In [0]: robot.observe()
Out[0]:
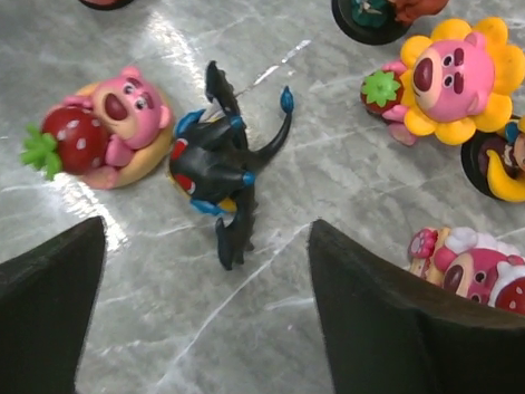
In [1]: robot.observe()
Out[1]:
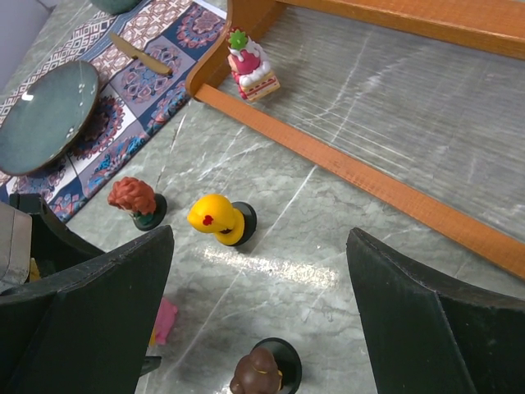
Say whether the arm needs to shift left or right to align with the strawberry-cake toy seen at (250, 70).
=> left
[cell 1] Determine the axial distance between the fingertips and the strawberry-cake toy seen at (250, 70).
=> Approx. 22.2 cm.
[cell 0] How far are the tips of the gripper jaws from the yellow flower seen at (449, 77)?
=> Estimated at 12.7 cm.
